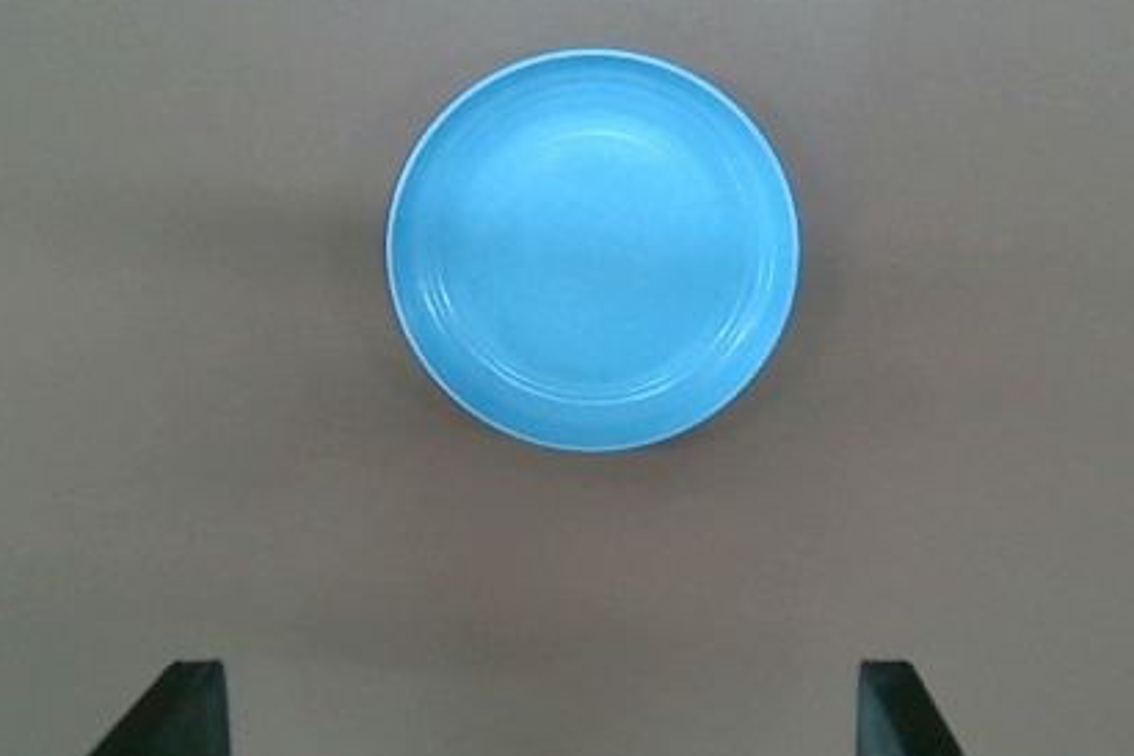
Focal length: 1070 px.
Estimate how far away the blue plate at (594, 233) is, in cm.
51.9
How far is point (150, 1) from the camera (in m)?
0.503
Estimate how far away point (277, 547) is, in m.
0.568
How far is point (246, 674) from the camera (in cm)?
58.4
